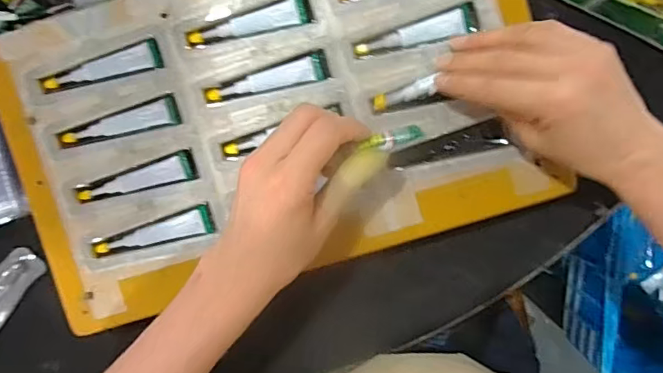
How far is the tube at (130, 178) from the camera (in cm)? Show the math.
Edges: (74, 191), (195, 163)
Real size ≈ 9.1 cm
Apparent size = sqrt((195 - 74)^2 + (191 - 163)^2) = 124 px
Focal length ≈ 510 px
Depth = focal length * real size / apparent size = 510 * 9.1 / 124 = 37.4 cm
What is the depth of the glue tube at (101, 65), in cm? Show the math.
Edges: (41, 89), (159, 51)
Real size ≈ 9.0 cm
Apparent size = sqrt((159 - 41)^2 + (89 - 51)^2) = 124 px
Depth = focal length * real size / apparent size = 510 * 9.0 / 124 = 37.0 cm
